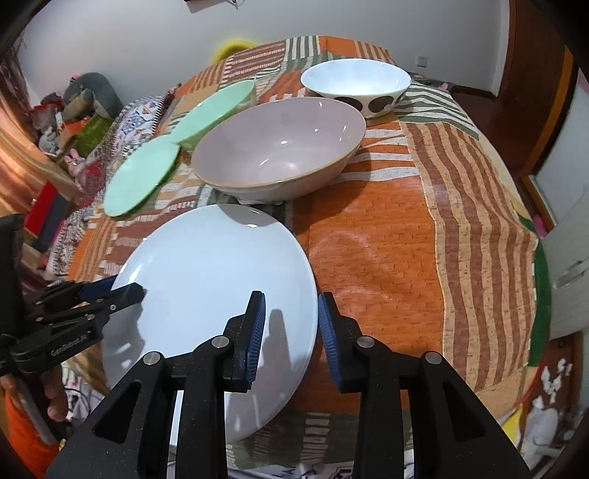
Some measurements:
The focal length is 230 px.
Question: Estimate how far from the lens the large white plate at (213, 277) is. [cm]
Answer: Maybe 15.6 cm.

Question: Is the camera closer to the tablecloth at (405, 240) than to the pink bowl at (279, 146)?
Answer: Yes

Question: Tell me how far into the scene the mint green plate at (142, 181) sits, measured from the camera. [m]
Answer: Roughly 0.329 m from the viewpoint.

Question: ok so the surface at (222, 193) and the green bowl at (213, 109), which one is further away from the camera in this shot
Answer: The more distant is the green bowl at (213, 109).

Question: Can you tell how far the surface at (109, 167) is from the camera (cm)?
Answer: 59.9 cm.

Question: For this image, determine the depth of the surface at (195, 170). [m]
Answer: It's about 0.168 m away.

